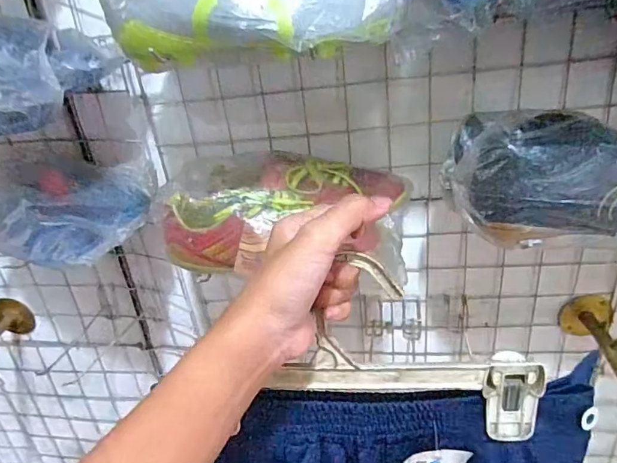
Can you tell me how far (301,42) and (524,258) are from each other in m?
0.443

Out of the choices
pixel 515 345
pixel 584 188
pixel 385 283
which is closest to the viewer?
pixel 385 283

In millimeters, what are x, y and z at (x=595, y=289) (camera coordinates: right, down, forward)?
(394, 81, 649)

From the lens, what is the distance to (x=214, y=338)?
25.5 centimetres

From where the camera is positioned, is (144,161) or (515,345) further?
(515,345)

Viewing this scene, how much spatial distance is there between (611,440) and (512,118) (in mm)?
624

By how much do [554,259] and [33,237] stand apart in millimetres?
639

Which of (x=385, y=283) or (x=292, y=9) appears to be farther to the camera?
(x=292, y=9)

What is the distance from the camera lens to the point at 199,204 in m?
0.472

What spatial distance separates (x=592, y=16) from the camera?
0.496 metres

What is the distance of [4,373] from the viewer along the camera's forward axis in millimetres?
873

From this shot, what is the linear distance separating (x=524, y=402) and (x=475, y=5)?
11.59 inches

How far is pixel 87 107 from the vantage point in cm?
59.8

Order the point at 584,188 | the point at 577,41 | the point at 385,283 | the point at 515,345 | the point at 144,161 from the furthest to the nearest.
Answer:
the point at 515,345, the point at 144,161, the point at 577,41, the point at 584,188, the point at 385,283

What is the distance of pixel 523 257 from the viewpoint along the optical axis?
2.099 ft

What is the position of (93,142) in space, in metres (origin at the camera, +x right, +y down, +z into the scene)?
(-0.280, -0.115, 0.619)

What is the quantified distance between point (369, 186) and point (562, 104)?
240 mm

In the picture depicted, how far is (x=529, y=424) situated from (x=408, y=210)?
0.348 m

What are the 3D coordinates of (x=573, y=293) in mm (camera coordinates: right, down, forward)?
(369, 87, 656)

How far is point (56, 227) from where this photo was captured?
50.2 cm

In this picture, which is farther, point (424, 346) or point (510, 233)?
point (424, 346)

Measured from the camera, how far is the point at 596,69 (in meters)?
0.519

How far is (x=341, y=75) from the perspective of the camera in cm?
55.8
